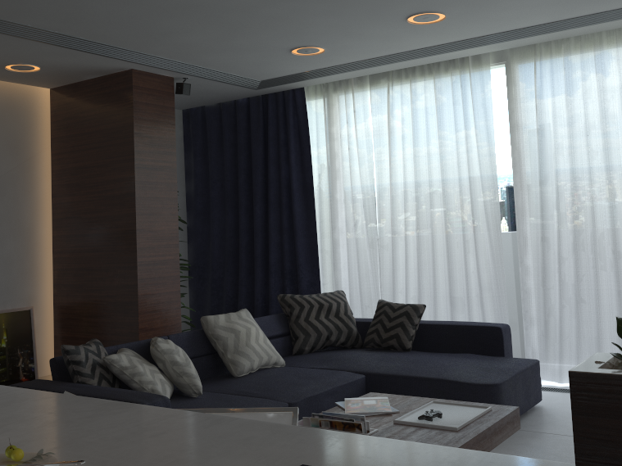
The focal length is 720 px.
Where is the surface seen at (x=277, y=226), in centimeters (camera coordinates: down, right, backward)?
(-6, -32, -686)

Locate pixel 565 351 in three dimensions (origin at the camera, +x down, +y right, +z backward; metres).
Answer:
(0.87, 1.86, -5.42)

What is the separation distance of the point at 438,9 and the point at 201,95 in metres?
2.99

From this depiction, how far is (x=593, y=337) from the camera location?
17.4 ft

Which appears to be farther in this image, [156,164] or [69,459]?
[156,164]

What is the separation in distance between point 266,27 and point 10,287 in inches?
123

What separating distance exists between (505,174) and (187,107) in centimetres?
335

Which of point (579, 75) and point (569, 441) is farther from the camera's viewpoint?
point (579, 75)

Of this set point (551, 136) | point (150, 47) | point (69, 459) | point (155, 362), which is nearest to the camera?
point (69, 459)

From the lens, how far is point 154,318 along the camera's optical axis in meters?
5.72

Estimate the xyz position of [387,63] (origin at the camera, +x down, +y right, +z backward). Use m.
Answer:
(-1.38, 0.62, -5.80)

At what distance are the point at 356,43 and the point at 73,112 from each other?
2497 mm

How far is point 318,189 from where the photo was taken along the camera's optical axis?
22.0ft

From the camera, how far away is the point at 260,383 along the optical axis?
4408 millimetres

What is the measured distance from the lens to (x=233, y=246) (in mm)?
7169

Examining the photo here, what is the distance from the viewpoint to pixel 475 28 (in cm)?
488

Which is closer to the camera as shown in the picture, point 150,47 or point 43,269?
point 150,47

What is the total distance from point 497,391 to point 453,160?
227 cm

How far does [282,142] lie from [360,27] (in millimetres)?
2202

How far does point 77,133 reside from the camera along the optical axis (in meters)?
5.97

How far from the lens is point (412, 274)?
6.18m

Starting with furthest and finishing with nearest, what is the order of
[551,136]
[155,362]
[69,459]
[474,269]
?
[474,269] > [551,136] > [155,362] > [69,459]

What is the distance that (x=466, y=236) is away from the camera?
19.2 ft
